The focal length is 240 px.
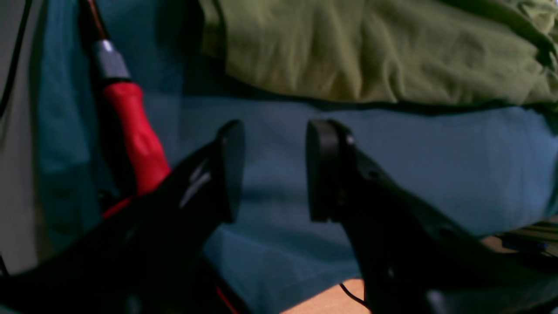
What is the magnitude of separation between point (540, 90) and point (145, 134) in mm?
408

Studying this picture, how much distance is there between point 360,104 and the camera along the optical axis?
0.639 feet

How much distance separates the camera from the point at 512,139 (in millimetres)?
279

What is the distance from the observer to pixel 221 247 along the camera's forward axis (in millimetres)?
128

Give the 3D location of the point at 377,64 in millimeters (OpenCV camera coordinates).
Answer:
(71, -72, 179)

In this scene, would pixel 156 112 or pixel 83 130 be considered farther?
pixel 156 112

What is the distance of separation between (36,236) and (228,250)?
8.8 centimetres

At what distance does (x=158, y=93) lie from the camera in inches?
5.33

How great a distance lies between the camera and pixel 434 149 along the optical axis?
226 mm

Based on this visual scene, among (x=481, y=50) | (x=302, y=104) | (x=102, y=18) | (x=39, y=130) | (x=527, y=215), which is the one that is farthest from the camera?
(x=527, y=215)

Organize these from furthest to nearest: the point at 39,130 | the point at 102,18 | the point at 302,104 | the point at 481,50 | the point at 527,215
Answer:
the point at 527,215 > the point at 481,50 > the point at 302,104 > the point at 102,18 > the point at 39,130

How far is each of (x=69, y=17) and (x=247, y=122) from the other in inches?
3.95

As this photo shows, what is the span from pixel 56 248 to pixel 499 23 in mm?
398

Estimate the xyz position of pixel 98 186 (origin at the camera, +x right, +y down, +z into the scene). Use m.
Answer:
(-0.086, 0.012, 0.109)

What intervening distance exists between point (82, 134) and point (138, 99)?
0.029 meters

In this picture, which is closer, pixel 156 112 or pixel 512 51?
pixel 156 112

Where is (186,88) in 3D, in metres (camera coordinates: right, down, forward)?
(-0.059, -0.043, 0.142)

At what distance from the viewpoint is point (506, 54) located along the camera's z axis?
244mm

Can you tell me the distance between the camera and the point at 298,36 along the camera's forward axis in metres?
0.153

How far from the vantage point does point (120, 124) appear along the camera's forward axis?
0.372 feet

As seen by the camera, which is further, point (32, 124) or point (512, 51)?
point (512, 51)

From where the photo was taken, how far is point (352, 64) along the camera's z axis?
0.572 ft

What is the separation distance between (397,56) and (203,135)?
0.164 m
